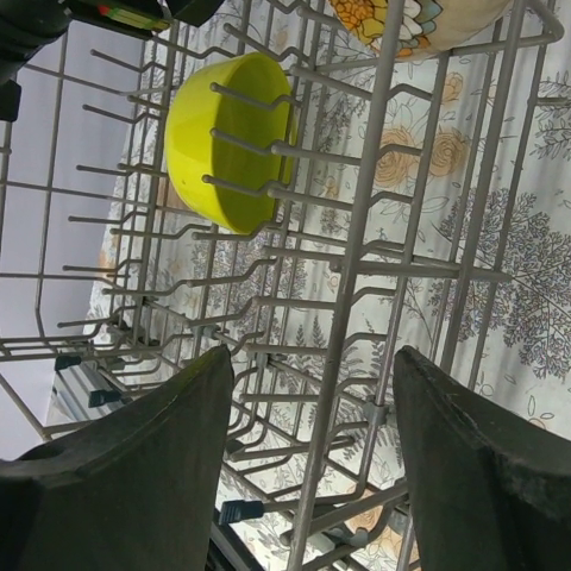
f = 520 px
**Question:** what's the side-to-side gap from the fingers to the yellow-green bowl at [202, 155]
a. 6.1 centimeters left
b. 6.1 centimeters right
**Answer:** a

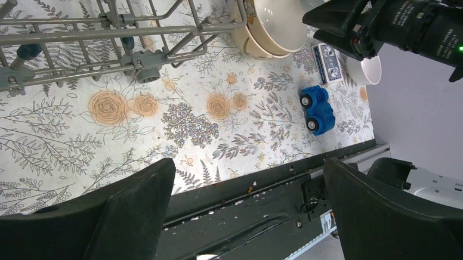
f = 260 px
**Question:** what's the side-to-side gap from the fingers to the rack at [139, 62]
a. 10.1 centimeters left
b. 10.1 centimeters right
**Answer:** a

